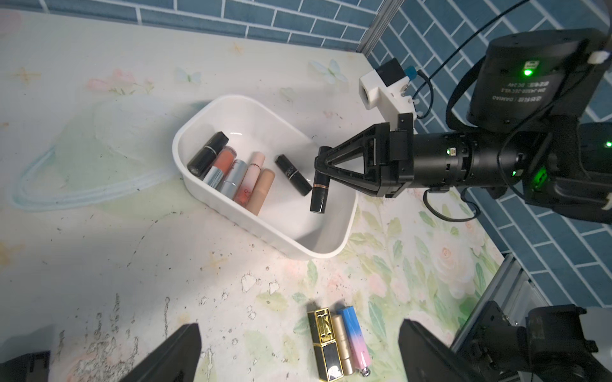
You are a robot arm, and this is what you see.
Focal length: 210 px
<question>Are my finger tips less than 40 centimeters off from the gold-and-black square lipstick?</question>
<answer>Yes.</answer>
